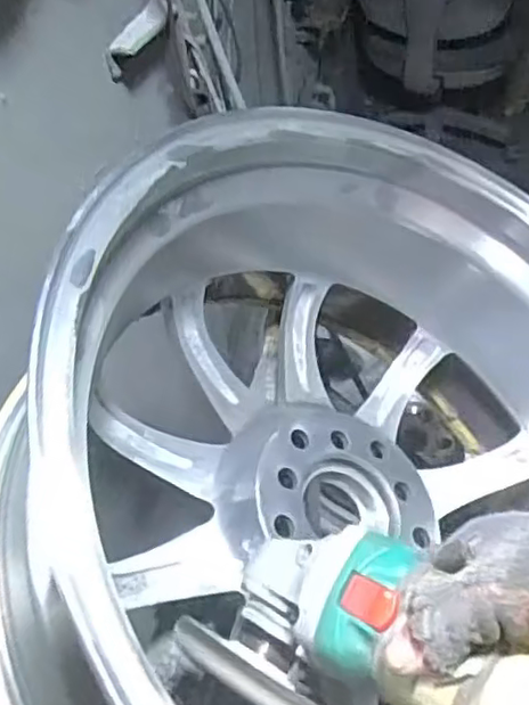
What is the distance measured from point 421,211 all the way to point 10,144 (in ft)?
1.090

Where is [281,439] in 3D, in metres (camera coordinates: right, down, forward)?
(0.011, 0.058, 0.501)

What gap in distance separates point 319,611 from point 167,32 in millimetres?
598

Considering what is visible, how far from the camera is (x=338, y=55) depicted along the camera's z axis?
156.4 cm

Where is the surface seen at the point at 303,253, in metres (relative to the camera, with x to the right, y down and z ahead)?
(0.032, -0.082, 0.585)

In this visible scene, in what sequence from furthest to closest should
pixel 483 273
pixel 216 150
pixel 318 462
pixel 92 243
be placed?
pixel 483 273 → pixel 318 462 → pixel 216 150 → pixel 92 243

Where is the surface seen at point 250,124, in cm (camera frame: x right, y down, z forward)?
(-0.9, -15.0, 45.5)

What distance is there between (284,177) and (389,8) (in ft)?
4.046

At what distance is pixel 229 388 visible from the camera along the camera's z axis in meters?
0.540

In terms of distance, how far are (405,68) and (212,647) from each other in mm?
1587

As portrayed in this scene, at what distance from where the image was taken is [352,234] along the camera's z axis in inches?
22.42

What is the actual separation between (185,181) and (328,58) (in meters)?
1.294

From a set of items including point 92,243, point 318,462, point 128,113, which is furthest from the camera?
point 128,113

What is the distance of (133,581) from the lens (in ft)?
1.445

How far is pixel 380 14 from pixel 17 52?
1202 millimetres

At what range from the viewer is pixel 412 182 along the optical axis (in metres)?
0.534

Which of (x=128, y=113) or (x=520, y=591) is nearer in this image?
(x=520, y=591)

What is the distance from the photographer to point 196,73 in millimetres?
786

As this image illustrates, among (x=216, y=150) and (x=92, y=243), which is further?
(x=216, y=150)

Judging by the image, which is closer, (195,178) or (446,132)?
(195,178)

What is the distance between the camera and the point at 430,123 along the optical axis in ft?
6.077

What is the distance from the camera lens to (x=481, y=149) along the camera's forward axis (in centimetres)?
188.7

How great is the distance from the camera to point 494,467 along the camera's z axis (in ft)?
1.956
